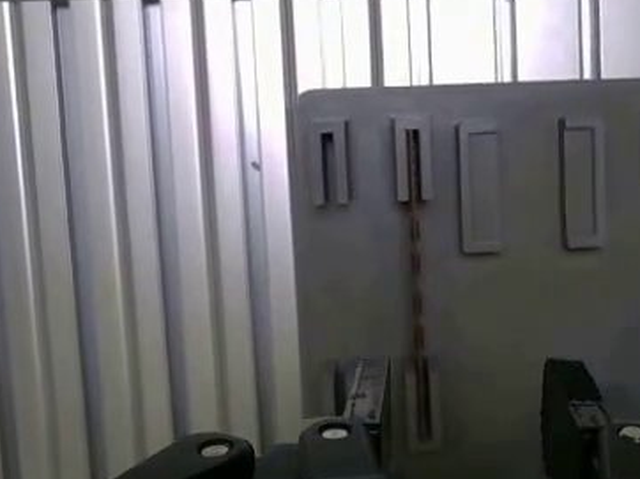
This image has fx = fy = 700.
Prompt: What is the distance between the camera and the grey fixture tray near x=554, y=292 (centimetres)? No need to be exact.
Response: 31

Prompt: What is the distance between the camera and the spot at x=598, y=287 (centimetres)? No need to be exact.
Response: 31

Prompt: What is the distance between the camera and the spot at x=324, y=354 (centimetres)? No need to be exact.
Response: 33

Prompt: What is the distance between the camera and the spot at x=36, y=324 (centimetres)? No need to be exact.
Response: 34

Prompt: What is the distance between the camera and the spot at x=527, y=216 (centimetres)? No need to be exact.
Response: 31

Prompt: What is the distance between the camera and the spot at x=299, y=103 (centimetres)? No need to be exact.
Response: 31

